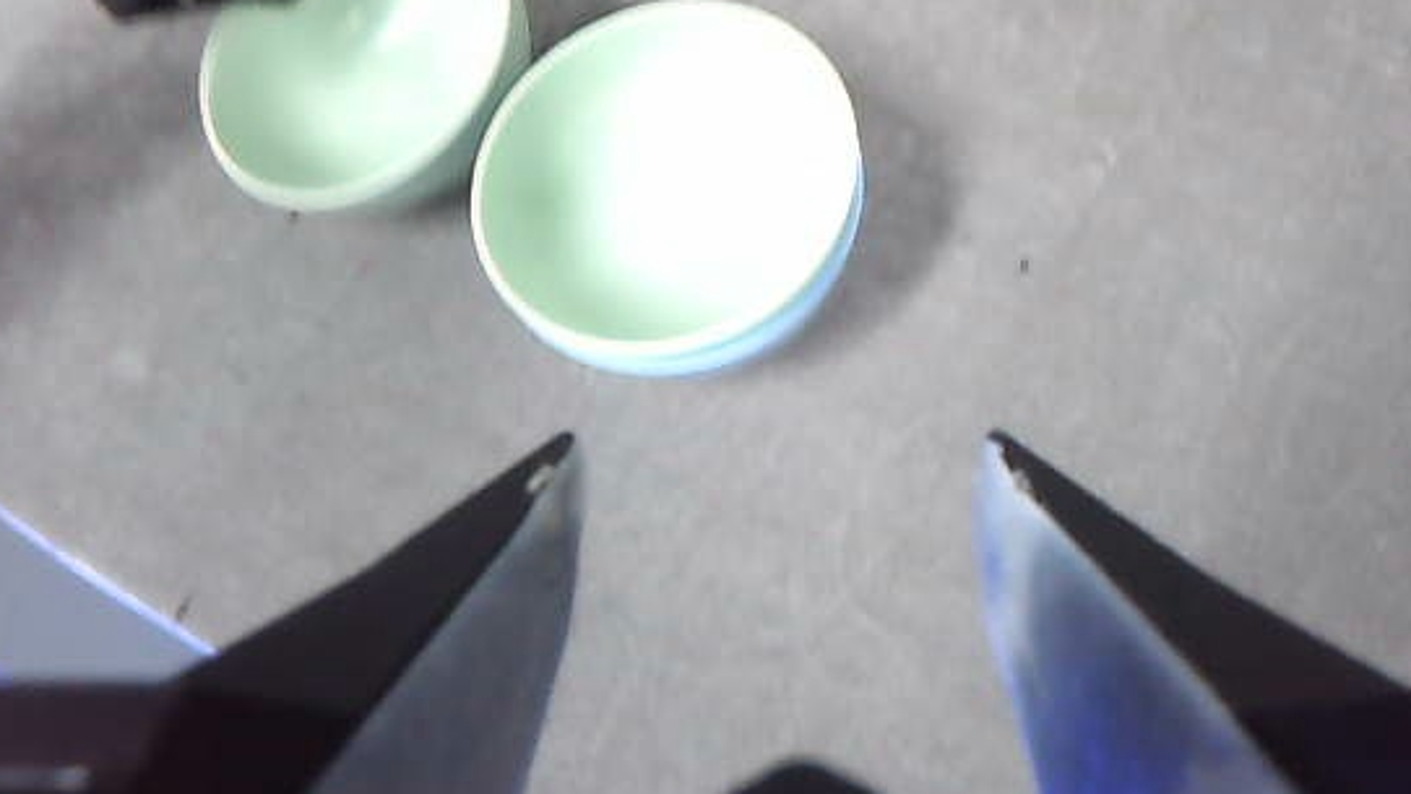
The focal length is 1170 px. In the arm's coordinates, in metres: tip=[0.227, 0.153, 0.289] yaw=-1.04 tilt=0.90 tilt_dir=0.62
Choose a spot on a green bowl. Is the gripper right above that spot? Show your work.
Green bowl: pixel (350, 95)
Going straight down, the gripper lands at: (869, 752)
Error right in the picture ≈ -0.210 m
Error up in the picture ≈ 0.254 m
Picture right, in the arm's axes = (cos(yaw), sin(yaw)) = (cos(-1.04), sin(-1.04)) = (0.506, -0.862)
Picture up, in the arm's axes = (-sin(yaw), cos(yaw)) = (0.862, 0.506)
Move = error right * picture right + error up * picture up = -0.210 * (0.506, -0.862) + 0.254 * (0.862, 0.506) = (0.113, 0.310) m
New position = tip + move = (0.227, 0.153) + (0.113, 0.310) = (0.340, 0.463) m
Distance to move = sqrt(0.113^2 + 0.310^2) = 0.330 m
Lined up (within 0.02 m)? 0.330 >= 0.02, so no
